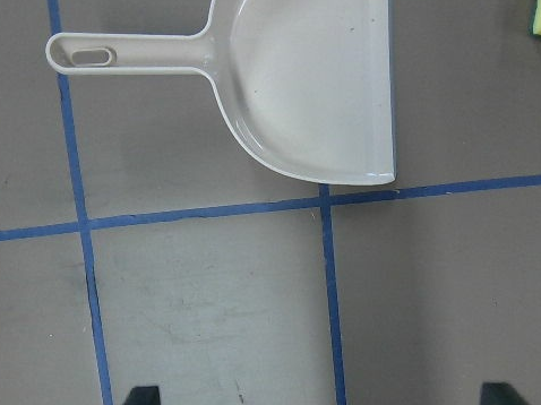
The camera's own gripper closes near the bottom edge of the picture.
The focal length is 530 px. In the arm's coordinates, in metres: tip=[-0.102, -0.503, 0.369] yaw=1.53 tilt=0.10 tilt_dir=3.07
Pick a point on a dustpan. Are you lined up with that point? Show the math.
Dustpan: pixel (307, 87)
Where the gripper would land: (301, 259)
Gap right in the image ≈ 0.007 m
Gap up in the image ≈ 0.163 m
Image right, in the arm's axes = (cos(yaw), sin(yaw)) = (cos(1.53), sin(1.53)) = (0.041, 0.999)
Image up, in the arm's axes = (-sin(yaw), cos(yaw)) = (-0.999, 0.041)
Move = gap right × image right + gap up × image up = 0.007 × (0.041, 0.999) + 0.163 × (-0.999, 0.041) = (-0.163, 0.014) m
New position = tip + move = (-0.102, -0.503) + (-0.163, 0.014) = (-0.265, -0.489) m
Length of the move = √((-0.163)² + 0.014²) = 0.164 m
Lined up (within 0.02 m)? 0.164 ≥ 0.02, so no
